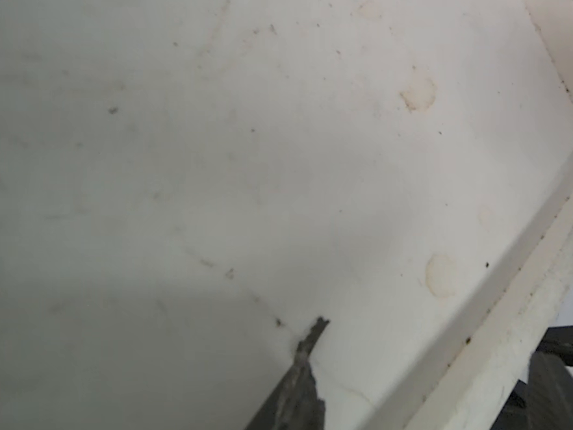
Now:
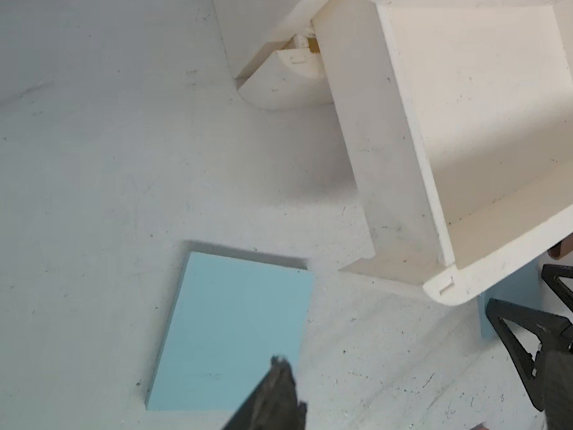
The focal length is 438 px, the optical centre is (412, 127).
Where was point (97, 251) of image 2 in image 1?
out of view
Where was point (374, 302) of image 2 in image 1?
out of view
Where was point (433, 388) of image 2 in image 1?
out of view
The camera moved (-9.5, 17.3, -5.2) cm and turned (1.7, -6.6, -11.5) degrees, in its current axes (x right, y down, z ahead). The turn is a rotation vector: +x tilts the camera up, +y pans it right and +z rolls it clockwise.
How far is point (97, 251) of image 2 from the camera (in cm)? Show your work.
Same point in image 1: out of view, so can't triangulate
Depth ≈ 23.3 cm
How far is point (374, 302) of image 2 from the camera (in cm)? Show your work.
Same point in image 1: out of view, so can't triangulate
Depth ≈ 32.4 cm
